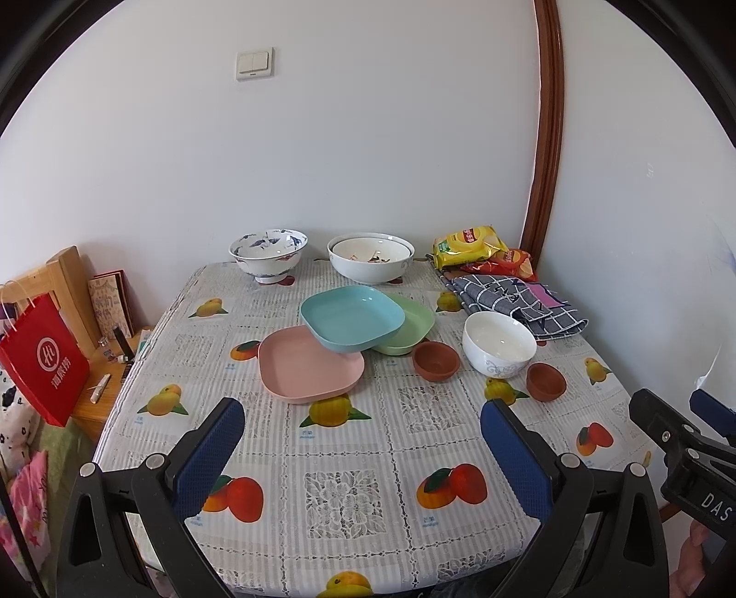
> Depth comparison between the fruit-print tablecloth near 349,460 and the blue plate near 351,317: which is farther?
The blue plate.
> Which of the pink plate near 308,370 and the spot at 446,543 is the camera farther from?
The pink plate near 308,370.
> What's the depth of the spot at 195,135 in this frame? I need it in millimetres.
499 mm.
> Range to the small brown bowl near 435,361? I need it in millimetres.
417 mm.
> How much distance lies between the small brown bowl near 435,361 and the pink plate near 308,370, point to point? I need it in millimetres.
189 mm.
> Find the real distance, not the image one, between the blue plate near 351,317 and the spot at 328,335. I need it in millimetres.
54 mm.
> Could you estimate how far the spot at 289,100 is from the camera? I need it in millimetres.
501 mm.
